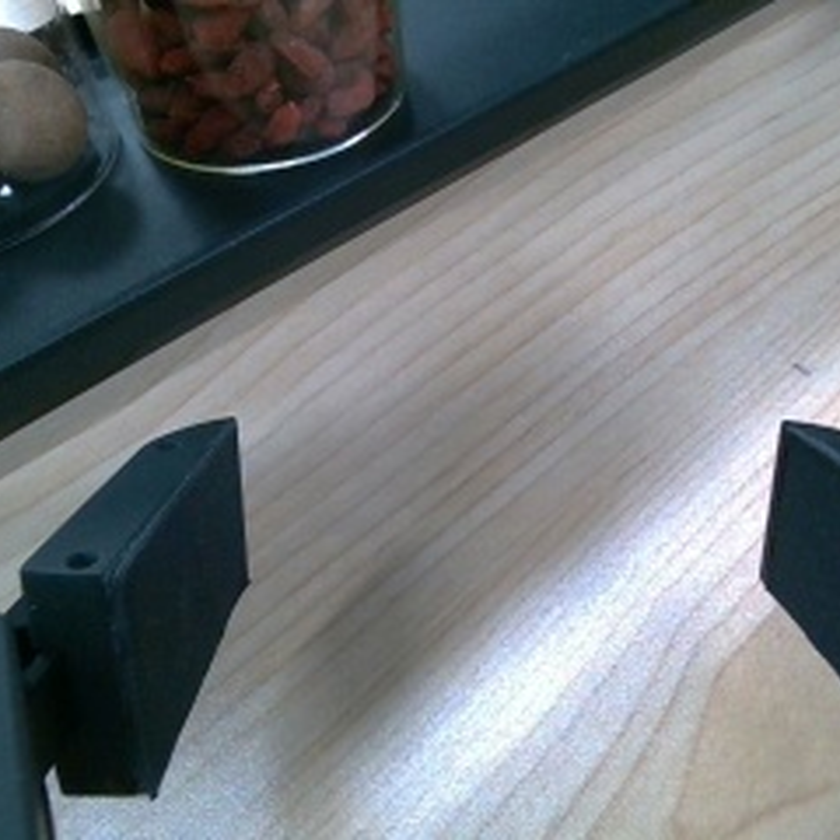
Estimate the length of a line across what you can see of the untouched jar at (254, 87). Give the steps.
Actual span ≈ 5.7 cm
Edges: (127, 87), (400, 87)
Span in the image = 400 − 127 = 273 px
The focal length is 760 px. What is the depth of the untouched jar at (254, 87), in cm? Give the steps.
Distance = focal length × actual span / span in the image = 760 × 5.7 / 273 = 15.9 cm
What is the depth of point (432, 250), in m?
0.168
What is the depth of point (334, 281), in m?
0.164
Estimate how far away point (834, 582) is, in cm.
7.9
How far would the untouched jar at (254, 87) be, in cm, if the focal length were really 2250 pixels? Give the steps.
Distance = focal length × actual span / span in the image = 2250 × 5.7 / 273 = 47.0 cm
